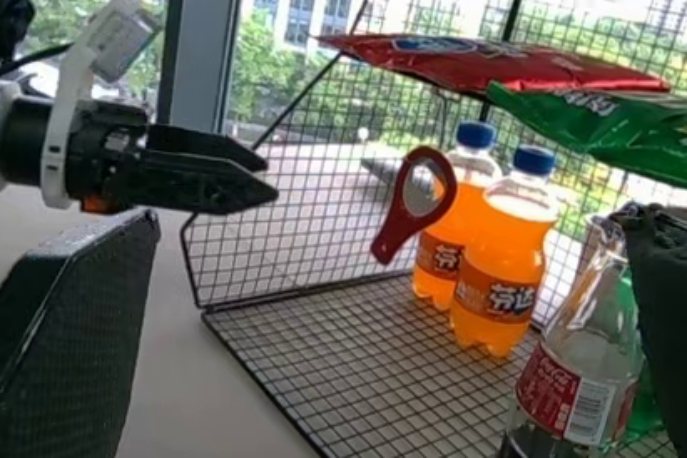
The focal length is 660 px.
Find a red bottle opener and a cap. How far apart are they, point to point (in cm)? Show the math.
Red bottle opener: at (420, 206), depth ~ 42.1 cm
Cap: at (530, 159), depth ~ 46.0 cm
Difference in the image plane ~ 8.8 cm
Depth difference = 46.0 - 42.1 = 3.9 cm
Total distance = sqrt(difference in the image plane**2 + depth difference**2) = sqrt(8.8**2 + 3.9**2) = 9.6 cm
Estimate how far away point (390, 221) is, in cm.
43.6
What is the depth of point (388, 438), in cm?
38.7
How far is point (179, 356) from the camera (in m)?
0.431
